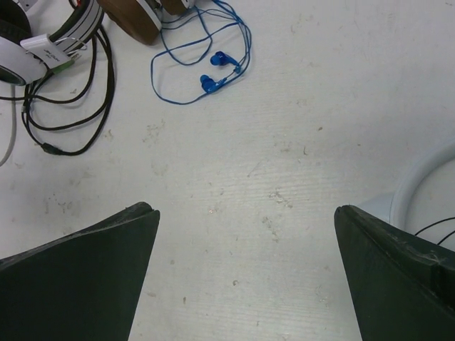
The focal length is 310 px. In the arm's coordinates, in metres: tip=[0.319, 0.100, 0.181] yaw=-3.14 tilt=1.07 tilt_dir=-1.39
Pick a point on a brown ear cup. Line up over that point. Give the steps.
Brown ear cup: at (136, 25)
Spot straight below the gripper: (300, 217)
Error right in the picture ≈ -0.180 m
Error up in the picture ≈ 0.223 m
Picture right, in the arm's axes = (cos(yaw), sin(yaw)) = (cos(-3.14), sin(-3.14)) = (-1.000, -0.002)
Picture up, in the arm's axes = (-sin(yaw), cos(yaw)) = (0.002, -1.000)
Move = error right * picture right + error up * picture up = -0.180 * (-1.000, -0.002) + 0.223 * (0.002, -1.000) = (0.180, -0.223) m
New position = tip + move = (0.319, 0.100) + (0.180, -0.223) = (0.499, -0.123) m
Distance to move = sqrt(0.180^2 + (-0.223)^2) = 0.287 m
Lined up already (within 0.02 m)? 0.287 >= 0.02, so no
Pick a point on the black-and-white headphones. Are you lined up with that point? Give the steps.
Black-and-white headphones: at (12, 56)
Spot straight below the gripper: (300, 217)
Error right in the picture ≈ -0.341 m
Error up in the picture ≈ 0.197 m
Picture right, in the arm's axes = (cos(yaw), sin(yaw)) = (cos(-3.14), sin(-3.14)) = (-1.000, -0.002)
Picture up, in the arm's axes = (-sin(yaw), cos(yaw)) = (0.002, -1.000)
Move = error right * picture right + error up * picture up = -0.341 * (-1.000, -0.002) + 0.197 * (0.002, -1.000) = (0.341, -0.196) m
New position = tip + move = (0.319, 0.100) + (0.341, -0.196) = (0.660, -0.096) m
Distance to move = sqrt(0.341^2 + (-0.196)^2) = 0.393 m
Lined up (within 0.02 m)? 0.393 >= 0.02, so no
